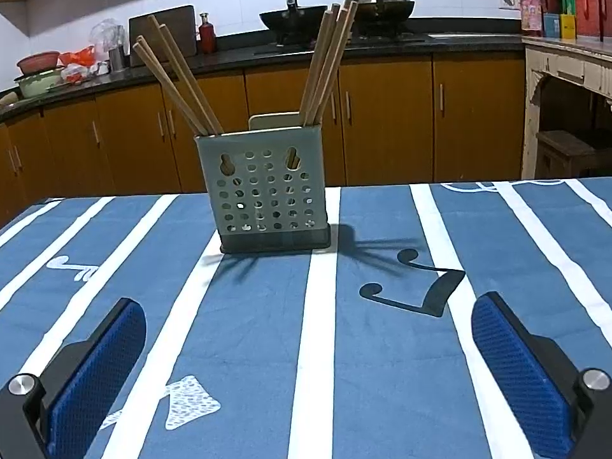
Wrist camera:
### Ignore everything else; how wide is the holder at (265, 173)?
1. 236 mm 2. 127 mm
2

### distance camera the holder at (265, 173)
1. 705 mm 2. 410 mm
2

